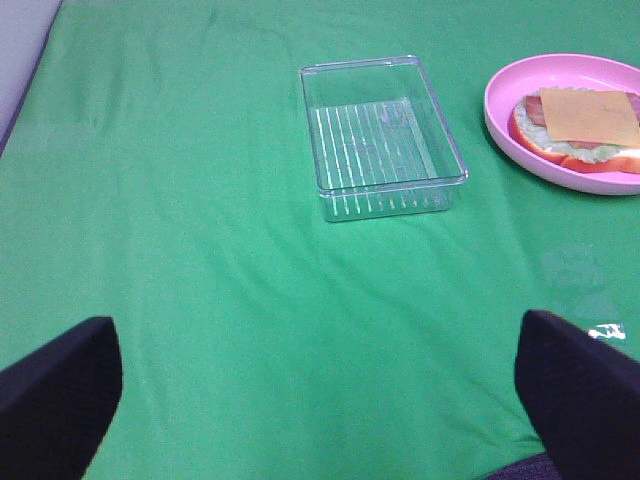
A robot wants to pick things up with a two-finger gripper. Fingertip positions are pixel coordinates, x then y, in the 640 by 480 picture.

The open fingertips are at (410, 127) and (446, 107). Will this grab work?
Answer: Yes

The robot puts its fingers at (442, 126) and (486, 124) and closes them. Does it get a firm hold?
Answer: No

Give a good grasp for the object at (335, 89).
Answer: [[409, 126], [453, 125]]

